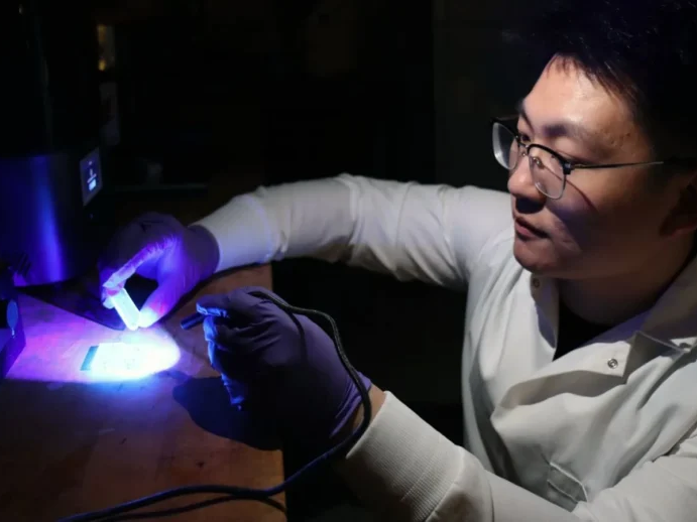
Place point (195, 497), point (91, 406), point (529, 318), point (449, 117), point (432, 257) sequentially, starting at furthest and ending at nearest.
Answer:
1. point (449, 117)
2. point (432, 257)
3. point (529, 318)
4. point (91, 406)
5. point (195, 497)

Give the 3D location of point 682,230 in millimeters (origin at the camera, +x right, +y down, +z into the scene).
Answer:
(369, -34, 776)

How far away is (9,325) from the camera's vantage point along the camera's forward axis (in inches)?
31.0

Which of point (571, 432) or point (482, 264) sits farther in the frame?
point (482, 264)

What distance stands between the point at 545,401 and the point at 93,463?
0.53m

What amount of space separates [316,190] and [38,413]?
62 centimetres

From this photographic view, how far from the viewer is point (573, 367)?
84 cm

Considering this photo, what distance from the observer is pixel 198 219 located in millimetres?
1251

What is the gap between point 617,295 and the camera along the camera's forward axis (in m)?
0.86

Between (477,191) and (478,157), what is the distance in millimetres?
505

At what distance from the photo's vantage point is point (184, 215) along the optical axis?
1277 mm

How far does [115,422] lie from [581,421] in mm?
532

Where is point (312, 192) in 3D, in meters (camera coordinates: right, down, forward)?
(-0.06, -0.12, 1.21)

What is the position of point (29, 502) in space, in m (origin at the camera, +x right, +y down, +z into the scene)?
(-0.29, 0.22, 0.62)

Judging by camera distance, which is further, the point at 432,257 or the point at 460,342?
the point at 460,342

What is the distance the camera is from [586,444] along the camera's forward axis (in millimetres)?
822

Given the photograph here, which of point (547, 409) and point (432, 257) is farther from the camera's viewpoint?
point (432, 257)

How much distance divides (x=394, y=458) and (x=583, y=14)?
1.68 feet

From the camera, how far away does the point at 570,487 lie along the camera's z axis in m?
0.84

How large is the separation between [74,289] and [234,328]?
0.40 metres

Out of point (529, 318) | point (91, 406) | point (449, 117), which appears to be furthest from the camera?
point (449, 117)

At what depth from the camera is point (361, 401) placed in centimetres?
73

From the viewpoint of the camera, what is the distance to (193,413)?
744mm
